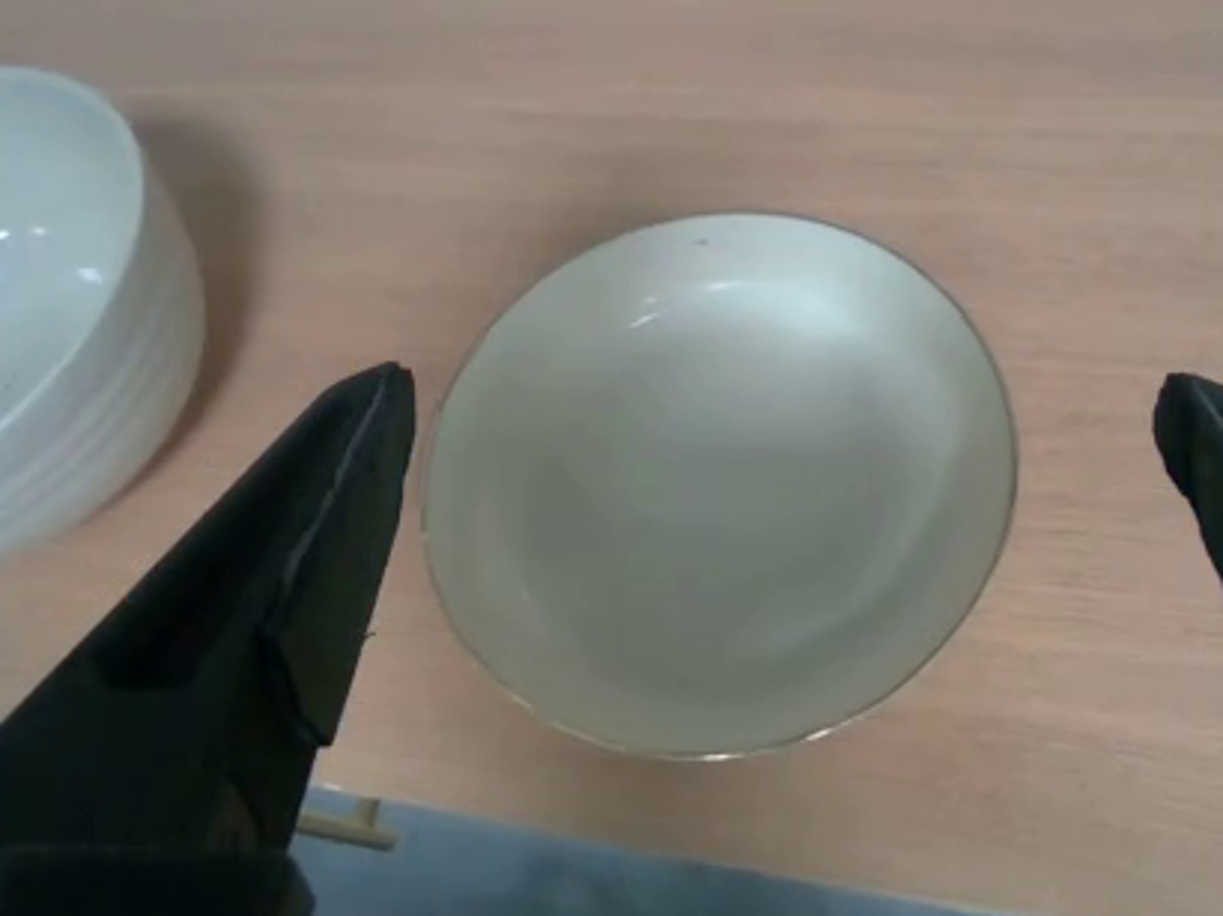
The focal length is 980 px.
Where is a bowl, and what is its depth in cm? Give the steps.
Position in the image: (720, 478)
Edge pixels: (510, 692), (923, 278)
Size in the image = sqrt((923 - 510)**2 + (692 - 278)**2) = 585 px
Actual size ~ 14.0 cm
Depth = focal length * actual size / size in the image = 980 * 14.0 / 585 = 23.5 cm
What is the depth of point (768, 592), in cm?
22.4
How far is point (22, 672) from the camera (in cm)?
24.2
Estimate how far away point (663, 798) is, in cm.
20.5
